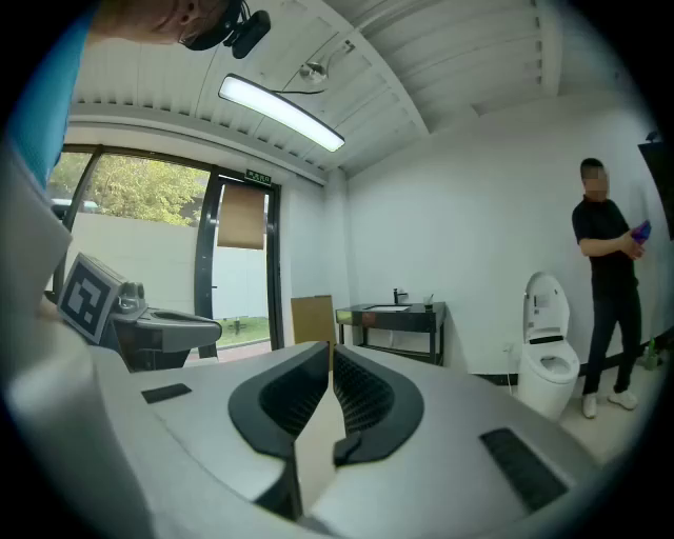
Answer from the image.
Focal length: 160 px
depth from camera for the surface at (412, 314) 1120 mm or so.
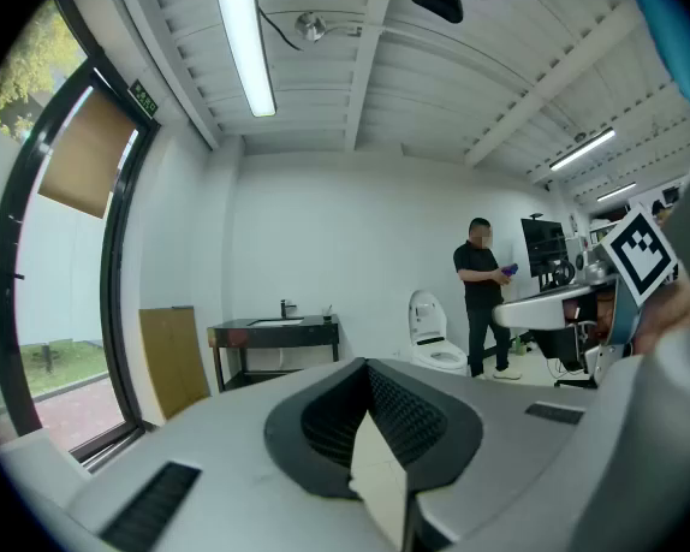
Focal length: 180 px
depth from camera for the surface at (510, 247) 2053 mm or so.
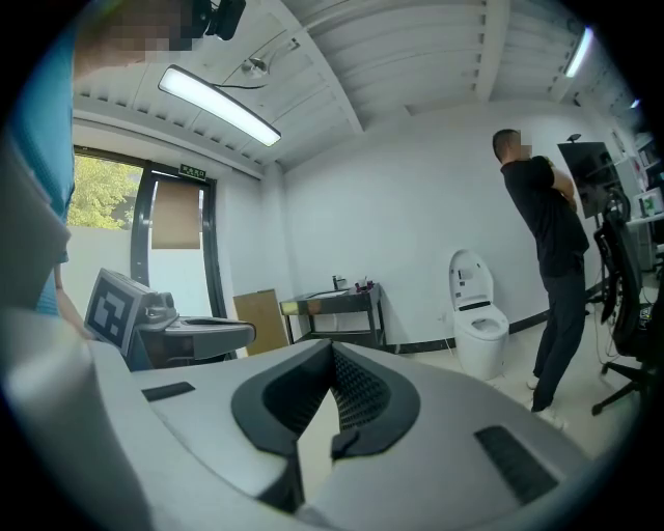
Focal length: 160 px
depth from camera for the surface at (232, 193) 1812 mm or so.
